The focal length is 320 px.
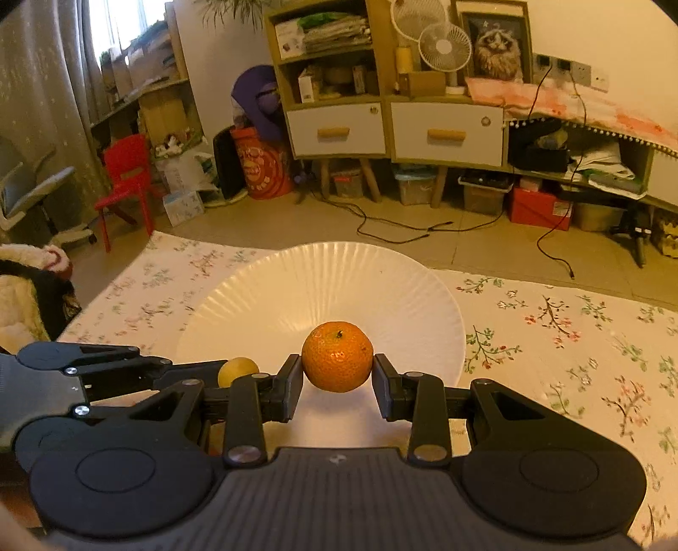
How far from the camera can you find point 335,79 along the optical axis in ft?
3.218

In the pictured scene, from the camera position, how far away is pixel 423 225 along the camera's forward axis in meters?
0.982

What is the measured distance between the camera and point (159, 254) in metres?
0.421

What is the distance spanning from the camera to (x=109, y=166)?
125.3 cm

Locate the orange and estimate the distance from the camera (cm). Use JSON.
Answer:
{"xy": [338, 355], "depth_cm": 13.1}

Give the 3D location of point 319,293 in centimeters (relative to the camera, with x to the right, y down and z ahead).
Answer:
(-1.5, 0.4, 27.3)

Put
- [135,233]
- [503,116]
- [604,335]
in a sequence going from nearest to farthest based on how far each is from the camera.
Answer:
1. [604,335]
2. [503,116]
3. [135,233]

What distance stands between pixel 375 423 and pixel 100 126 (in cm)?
243.1

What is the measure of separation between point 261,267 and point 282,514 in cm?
25.3

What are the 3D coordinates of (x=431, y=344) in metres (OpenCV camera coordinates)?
(0.064, 0.037, 0.203)

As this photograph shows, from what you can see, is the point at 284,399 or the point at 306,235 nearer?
the point at 284,399

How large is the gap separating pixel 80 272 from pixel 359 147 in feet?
4.727

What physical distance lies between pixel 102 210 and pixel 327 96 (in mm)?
1210

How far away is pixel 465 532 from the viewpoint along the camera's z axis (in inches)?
1.36

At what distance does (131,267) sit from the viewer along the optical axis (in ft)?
1.359

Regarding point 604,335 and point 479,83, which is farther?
point 479,83

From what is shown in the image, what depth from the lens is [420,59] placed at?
851 mm

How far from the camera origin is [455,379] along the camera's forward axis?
6.58 inches
